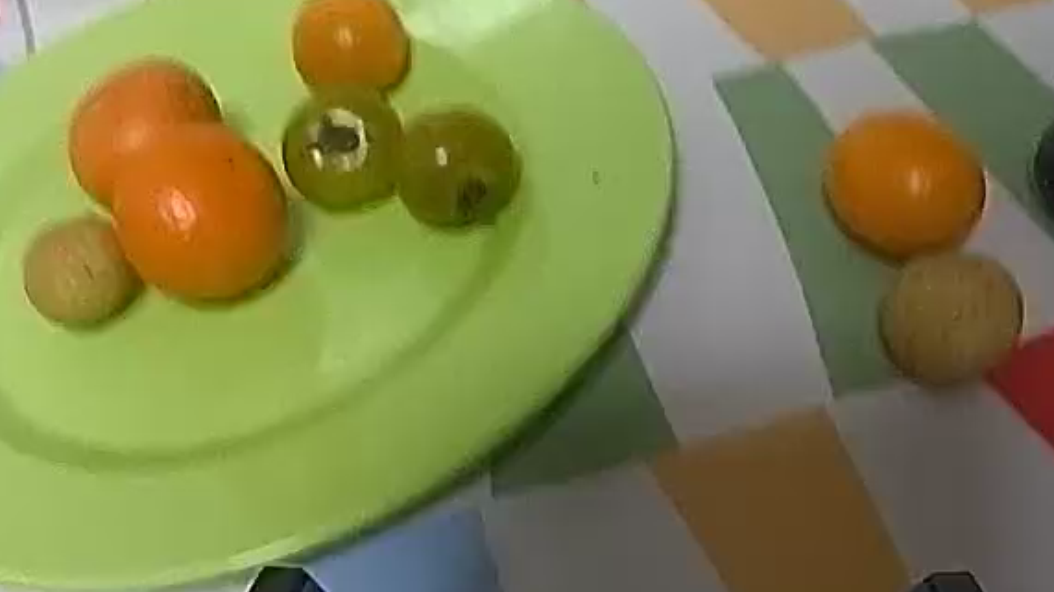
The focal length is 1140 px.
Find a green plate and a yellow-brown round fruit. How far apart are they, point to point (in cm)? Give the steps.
Green plate: pixel (170, 445), depth ≈ 21.9 cm
Yellow-brown round fruit: pixel (951, 319), depth ≈ 20.9 cm
Offset across the image ≈ 15.7 cm
Depth offset = 21.9 - 20.9 = 1.0 cm
Total distance = sqrt(offset across the image^2 + depth offset^2) = sqrt(15.7^2 + 1.0^2) = 15.7 cm
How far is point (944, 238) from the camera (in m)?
0.235
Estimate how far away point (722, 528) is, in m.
0.202
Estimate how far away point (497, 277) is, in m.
0.239
